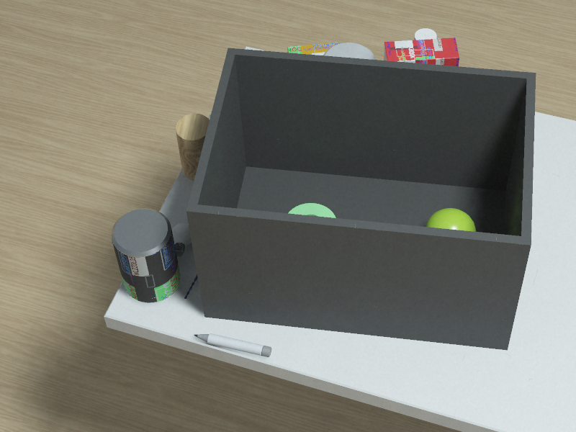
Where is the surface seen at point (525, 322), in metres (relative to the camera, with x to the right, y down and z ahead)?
(0.296, 0.134, 1.438)

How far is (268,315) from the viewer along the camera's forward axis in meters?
1.43

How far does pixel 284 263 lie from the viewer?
133.9cm

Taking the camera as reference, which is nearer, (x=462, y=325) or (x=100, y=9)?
(x=462, y=325)

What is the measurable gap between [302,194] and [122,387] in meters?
0.77

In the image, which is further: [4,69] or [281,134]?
[4,69]

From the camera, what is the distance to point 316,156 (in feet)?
5.14

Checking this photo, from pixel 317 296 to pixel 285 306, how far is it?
1.99 inches

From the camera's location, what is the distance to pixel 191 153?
155.0cm

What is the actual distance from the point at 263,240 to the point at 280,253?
2.9cm

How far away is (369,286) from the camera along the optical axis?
1.35 m

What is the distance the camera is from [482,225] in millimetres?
1529

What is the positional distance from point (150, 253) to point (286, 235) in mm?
192

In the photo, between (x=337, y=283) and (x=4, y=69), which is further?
(x=4, y=69)

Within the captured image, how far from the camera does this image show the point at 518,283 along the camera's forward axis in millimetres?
1300

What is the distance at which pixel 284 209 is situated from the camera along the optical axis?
1.56 m

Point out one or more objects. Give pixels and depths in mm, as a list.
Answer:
- cylinder (191,141): 1529 mm
- can (146,255): 1391 mm

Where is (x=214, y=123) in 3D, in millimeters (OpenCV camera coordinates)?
(-87, -110, 1364)
